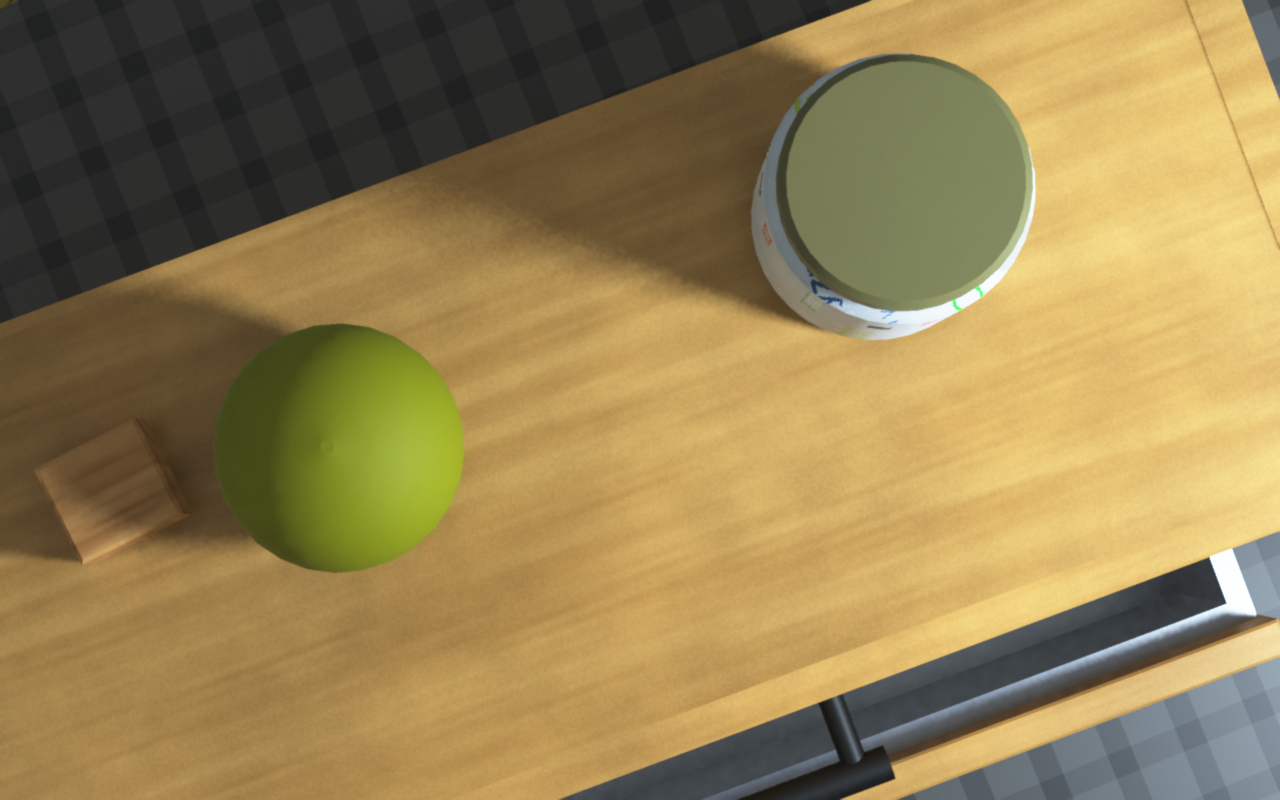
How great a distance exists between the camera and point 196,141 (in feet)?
3.92

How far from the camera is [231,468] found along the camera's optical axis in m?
0.82

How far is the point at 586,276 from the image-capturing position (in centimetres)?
87.4

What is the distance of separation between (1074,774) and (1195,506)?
0.34 metres

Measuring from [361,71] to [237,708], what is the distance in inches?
15.21

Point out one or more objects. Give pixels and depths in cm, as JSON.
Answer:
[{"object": "jar", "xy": [892, 196], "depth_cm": 76.1}, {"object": "ball", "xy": [338, 448], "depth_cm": 80.6}]

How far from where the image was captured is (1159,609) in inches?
44.48

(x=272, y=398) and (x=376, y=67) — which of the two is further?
(x=376, y=67)

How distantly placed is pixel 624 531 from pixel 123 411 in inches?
5.65

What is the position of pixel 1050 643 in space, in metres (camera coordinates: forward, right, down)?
(1.153, 0.151, 0.090)

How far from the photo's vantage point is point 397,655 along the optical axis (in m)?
0.87

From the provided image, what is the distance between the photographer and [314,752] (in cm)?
87.1

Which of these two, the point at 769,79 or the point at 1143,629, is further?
the point at 1143,629

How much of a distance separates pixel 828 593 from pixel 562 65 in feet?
1.25

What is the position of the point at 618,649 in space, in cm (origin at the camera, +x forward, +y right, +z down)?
(87.1, -0.6, 6.9)

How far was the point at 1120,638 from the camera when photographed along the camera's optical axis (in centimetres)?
108.1

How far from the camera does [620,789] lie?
1.17m
